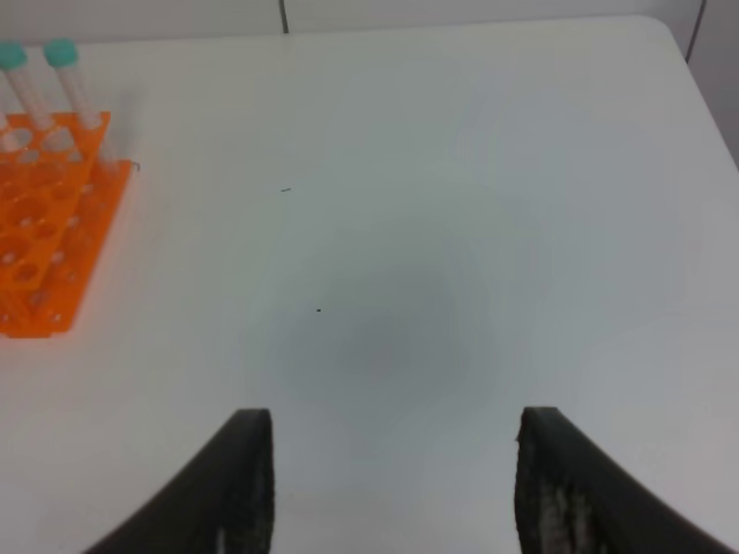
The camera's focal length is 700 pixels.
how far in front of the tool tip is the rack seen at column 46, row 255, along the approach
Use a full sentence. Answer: Measured along the approach axis, the fingertips are short of the rack seen at column 46, row 255 by 12.4 inches.
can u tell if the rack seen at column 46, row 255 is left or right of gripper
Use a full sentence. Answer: The rack seen at column 46, row 255 is positioned to the gripper's left.
